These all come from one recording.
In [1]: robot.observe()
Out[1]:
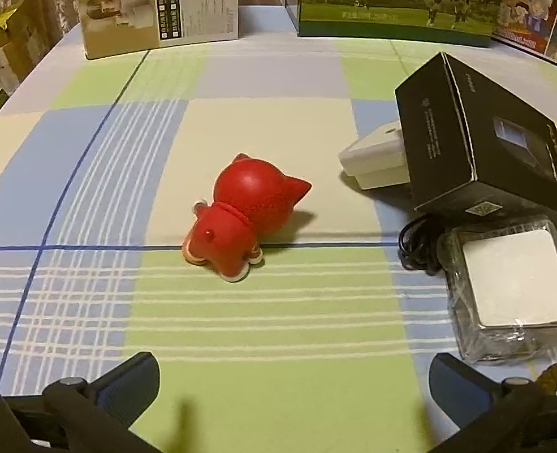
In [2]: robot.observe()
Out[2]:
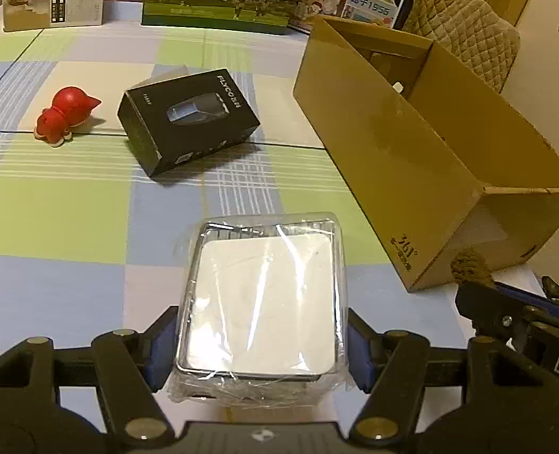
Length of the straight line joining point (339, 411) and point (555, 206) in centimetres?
roughly 28.8 cm
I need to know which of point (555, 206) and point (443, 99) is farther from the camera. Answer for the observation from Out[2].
point (443, 99)
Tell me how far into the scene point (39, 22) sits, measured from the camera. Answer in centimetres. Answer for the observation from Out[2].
roughly 50.7 cm
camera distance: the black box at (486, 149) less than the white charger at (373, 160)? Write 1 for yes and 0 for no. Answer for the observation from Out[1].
1
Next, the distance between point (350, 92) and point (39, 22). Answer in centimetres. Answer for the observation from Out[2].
roughly 52.6 cm
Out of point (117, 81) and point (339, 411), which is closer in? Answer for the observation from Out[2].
point (339, 411)
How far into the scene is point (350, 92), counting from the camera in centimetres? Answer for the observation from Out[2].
roughly 40.4 cm
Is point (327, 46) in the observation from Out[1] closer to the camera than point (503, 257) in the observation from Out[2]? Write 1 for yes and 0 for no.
0
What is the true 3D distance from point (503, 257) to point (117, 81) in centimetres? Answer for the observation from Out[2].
roughly 51.2 cm
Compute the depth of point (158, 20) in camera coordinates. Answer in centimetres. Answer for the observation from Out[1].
roughly 41.8 cm
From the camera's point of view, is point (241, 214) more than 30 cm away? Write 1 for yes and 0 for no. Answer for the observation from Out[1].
0
